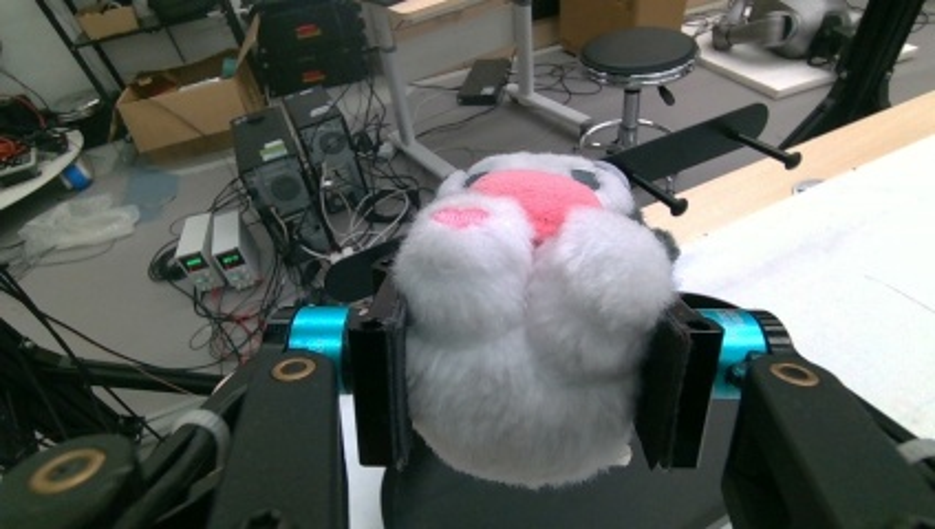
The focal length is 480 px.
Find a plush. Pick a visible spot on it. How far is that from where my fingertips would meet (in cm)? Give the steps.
Where the fingertips would meet: pixel (508, 295), depth ≈ 11.4 cm
Plush: pixel (534, 265), depth ≈ 8.6 cm
Ahead = object depth − fingertip depth = 8.6 − 11.4 = -2.8 cm
Right of the fingertips ≈ 0.2 cm
Down from the fingertips ≈ -0.7 cm
Straight-line distance = √(ahead² + right² + down²) = √((-2.8)² + 0.2² + (-0.7)²) = 2.9 cm
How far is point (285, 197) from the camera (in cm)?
137.9
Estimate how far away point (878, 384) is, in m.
0.335
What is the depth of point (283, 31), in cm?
231.3
